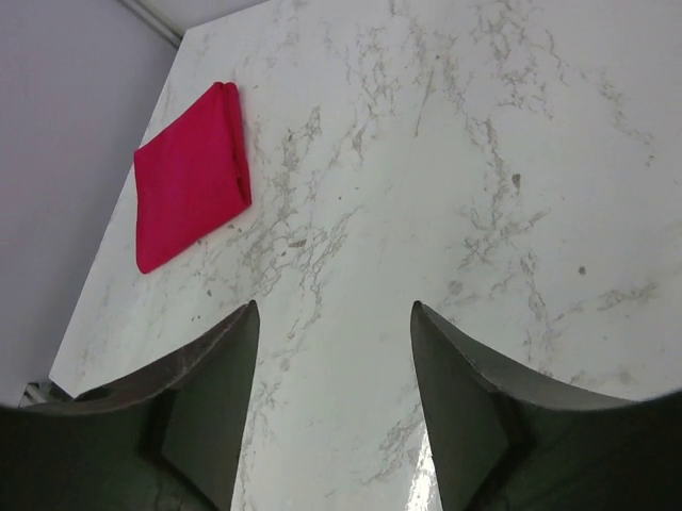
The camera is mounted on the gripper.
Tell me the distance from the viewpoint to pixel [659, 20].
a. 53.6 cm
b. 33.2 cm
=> b
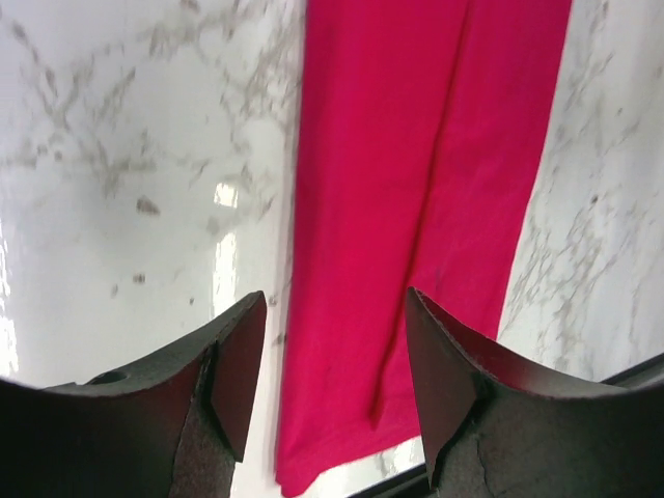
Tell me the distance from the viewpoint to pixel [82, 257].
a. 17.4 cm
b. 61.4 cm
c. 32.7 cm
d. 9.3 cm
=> a
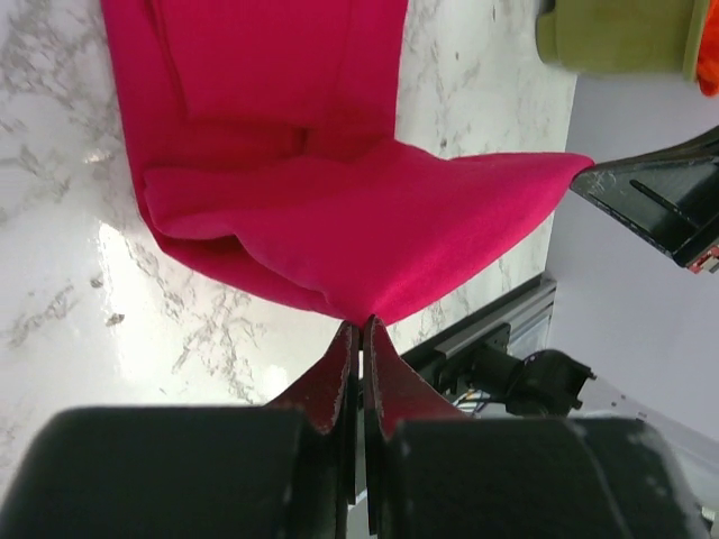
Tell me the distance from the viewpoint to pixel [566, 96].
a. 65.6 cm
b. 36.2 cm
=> a
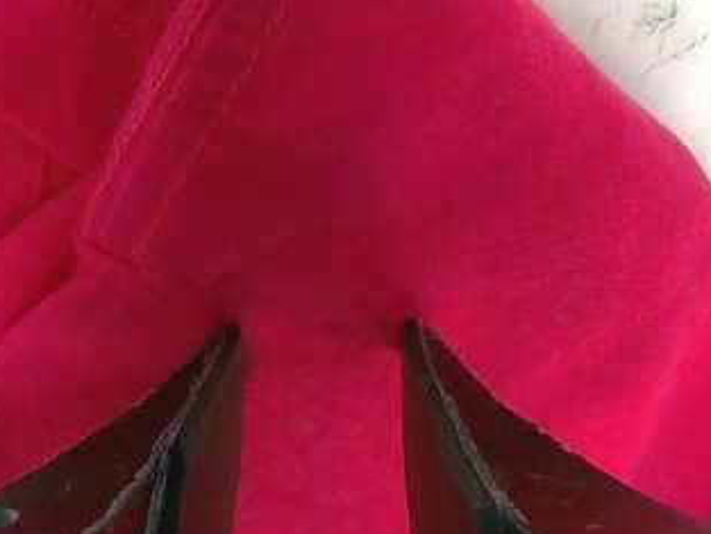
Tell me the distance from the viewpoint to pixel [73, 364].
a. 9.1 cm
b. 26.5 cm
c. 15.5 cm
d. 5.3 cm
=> c
